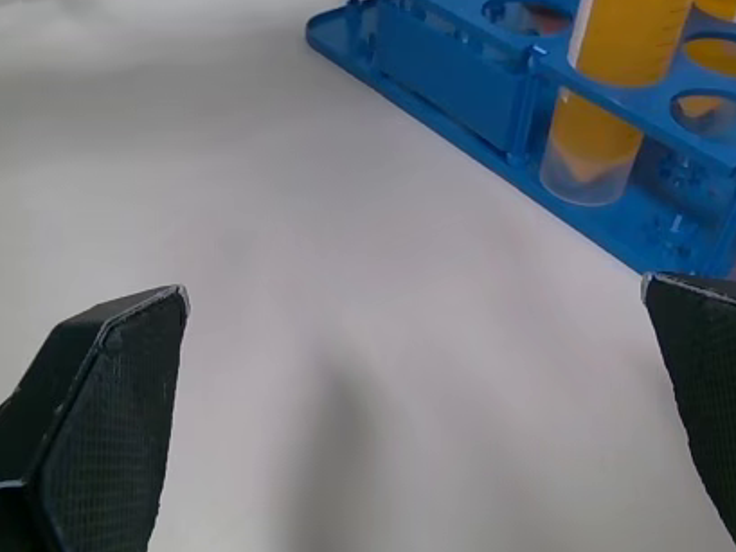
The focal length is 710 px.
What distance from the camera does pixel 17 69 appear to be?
0.260 m

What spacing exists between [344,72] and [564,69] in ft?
0.321

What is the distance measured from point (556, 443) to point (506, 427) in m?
0.012

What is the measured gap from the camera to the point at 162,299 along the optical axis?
9.5 cm

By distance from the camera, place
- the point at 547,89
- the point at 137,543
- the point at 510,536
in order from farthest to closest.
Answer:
the point at 547,89, the point at 510,536, the point at 137,543

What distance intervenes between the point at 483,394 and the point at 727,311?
9.1 cm

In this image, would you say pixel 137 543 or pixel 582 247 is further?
pixel 582 247

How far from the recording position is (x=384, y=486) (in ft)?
0.491

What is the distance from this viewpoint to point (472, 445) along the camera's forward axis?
0.158 meters

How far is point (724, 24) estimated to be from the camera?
224 mm

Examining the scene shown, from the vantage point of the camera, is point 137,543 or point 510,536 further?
point 510,536

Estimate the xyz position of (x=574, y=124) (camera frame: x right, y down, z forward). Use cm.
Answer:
(5.9, -4.3, 20.5)

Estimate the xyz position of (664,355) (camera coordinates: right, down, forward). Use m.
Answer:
(0.041, 0.011, 0.098)

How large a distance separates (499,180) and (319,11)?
12.4 centimetres

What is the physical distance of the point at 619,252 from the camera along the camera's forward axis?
20.6 cm

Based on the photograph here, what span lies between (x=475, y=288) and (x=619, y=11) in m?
0.080

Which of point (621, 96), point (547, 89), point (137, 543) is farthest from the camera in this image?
point (547, 89)

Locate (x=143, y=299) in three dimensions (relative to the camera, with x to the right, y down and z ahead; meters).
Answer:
(-0.029, 0.003, 0.091)

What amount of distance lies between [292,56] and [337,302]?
130 mm

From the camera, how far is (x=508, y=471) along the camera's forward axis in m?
0.153

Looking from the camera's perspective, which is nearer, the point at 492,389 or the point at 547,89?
the point at 492,389

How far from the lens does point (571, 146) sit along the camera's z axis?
0.208 metres

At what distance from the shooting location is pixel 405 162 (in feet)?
0.767
